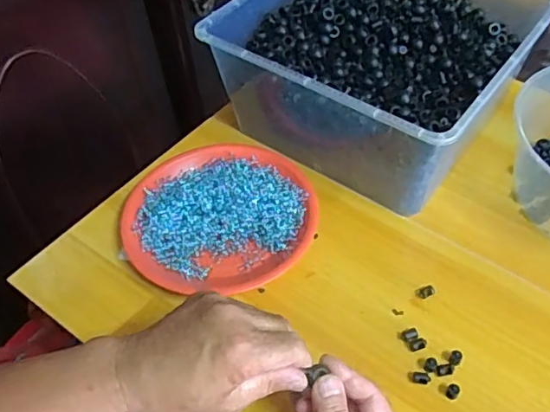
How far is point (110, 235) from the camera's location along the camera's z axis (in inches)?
23.59

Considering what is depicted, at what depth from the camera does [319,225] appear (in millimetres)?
592

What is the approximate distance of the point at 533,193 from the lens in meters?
0.598

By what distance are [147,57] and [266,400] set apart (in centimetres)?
51.2

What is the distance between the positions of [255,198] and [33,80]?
35.6 centimetres

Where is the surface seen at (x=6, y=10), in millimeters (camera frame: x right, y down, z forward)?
(-288, -211, 623)

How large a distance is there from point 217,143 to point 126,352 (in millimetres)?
339

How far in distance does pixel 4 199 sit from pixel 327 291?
1.659 ft

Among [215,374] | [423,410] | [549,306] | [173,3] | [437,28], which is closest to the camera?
[215,374]

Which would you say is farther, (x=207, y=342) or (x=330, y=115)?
(x=330, y=115)

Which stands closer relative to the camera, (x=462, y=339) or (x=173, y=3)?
(x=462, y=339)

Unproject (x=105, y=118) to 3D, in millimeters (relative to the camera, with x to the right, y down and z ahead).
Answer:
(-238, -124, 803)

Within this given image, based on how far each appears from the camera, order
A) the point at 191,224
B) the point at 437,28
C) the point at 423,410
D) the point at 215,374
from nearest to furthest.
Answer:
the point at 215,374 < the point at 423,410 < the point at 191,224 < the point at 437,28

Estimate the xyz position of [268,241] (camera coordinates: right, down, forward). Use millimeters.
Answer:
(-7, 36, 572)

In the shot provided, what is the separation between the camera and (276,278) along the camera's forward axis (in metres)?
0.549

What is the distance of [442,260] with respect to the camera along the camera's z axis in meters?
0.558

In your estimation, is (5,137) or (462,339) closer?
(462,339)

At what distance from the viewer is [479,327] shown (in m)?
0.504

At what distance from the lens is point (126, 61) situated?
775 millimetres

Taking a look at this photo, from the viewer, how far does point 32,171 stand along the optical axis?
0.804 meters

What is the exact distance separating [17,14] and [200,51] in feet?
0.806

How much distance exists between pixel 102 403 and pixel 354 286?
268mm

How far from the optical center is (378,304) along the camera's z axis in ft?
1.735
